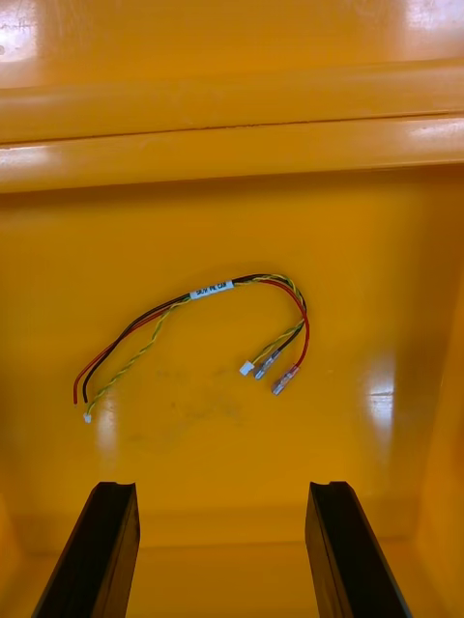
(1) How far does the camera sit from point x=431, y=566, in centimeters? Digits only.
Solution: 26.4
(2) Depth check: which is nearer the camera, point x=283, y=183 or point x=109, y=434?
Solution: point x=283, y=183
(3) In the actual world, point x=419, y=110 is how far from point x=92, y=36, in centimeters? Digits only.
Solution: 13.9
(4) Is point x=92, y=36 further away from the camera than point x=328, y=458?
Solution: no
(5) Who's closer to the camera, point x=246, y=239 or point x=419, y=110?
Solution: point x=419, y=110
